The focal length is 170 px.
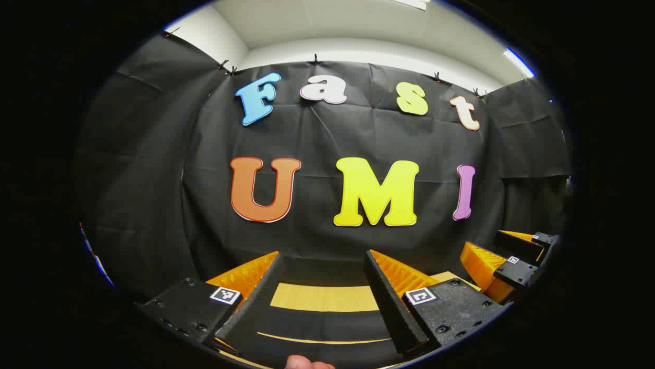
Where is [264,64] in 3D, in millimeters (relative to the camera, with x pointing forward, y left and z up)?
(614, 329, 709)

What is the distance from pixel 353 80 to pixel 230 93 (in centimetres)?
58.5

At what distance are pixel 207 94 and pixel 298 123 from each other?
0.55 meters

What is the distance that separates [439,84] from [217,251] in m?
1.51

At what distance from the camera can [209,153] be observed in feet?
1.90

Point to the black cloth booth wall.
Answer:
[330,147]

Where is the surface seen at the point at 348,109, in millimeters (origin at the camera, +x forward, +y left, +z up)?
(607, -84, 341)

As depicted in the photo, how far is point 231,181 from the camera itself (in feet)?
1.88

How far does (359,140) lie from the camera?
598 mm

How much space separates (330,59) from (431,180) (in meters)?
0.82

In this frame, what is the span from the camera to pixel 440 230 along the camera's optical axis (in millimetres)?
568

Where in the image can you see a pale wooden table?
(324, 297)

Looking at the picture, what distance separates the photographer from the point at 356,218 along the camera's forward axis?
572 mm

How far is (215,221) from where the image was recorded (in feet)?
1.84

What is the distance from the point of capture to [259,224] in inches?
22.47

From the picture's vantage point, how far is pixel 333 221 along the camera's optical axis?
0.57 metres
